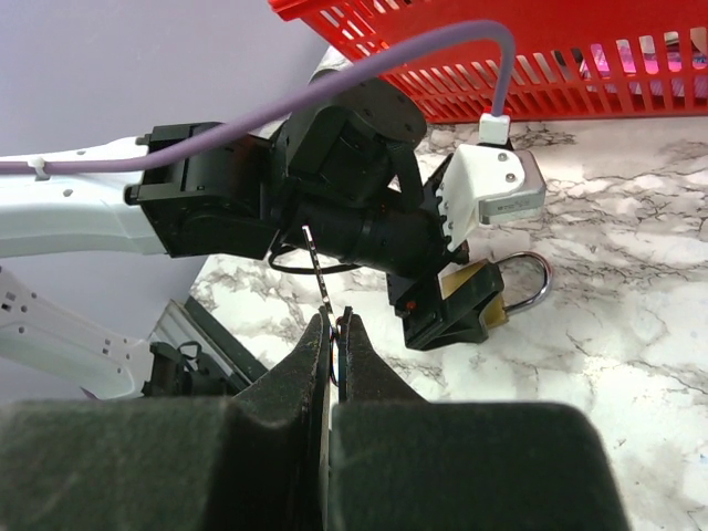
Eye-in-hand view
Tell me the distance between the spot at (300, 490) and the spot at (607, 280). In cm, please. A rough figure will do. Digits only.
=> 37
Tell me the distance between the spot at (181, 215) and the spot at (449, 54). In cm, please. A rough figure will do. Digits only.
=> 29
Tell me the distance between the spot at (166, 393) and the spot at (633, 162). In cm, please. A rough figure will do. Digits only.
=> 54
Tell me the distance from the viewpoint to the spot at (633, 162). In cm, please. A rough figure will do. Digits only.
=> 38
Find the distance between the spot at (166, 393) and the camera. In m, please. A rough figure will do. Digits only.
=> 0.50
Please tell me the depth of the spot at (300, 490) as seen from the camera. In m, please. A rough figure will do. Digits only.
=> 0.06
